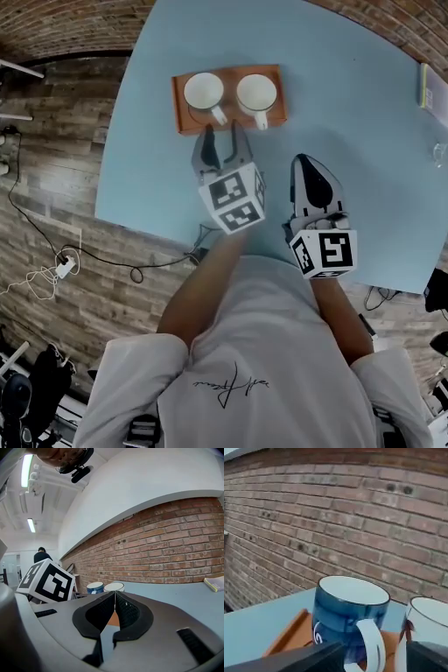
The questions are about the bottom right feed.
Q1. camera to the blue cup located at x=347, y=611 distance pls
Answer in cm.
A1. 12.0 cm.

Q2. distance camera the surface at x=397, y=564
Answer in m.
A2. 0.547 m.

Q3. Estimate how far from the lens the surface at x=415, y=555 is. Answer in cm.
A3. 50.9 cm.

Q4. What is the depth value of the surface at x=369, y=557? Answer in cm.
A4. 60.7 cm.

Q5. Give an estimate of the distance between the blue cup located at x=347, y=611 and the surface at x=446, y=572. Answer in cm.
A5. 49.9 cm.

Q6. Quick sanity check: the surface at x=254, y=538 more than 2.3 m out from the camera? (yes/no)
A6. No.

